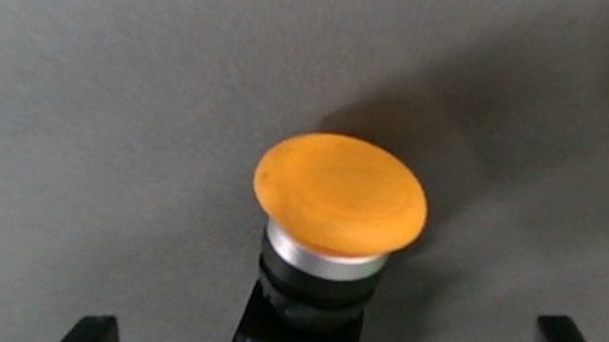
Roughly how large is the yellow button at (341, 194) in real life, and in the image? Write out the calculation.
Physical size ≈ 4.0 cm
Edge pixels: (255, 185), (425, 204)
Apparent size = √((425 − 255)² + (204 − 185)²) = 171 px
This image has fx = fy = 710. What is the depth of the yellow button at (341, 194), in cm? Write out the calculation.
Depth = focal length × physical size ÷ apparent size = 710 × 4.0 ÷ 171 = 16.6 cm
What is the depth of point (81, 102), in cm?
18.2
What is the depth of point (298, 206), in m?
0.158
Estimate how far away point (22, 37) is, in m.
0.177
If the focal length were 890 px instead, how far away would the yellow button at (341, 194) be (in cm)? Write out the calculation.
Depth = focal length × physical size ÷ apparent size = 890 × 4.0 ÷ 171 = 20.8 cm
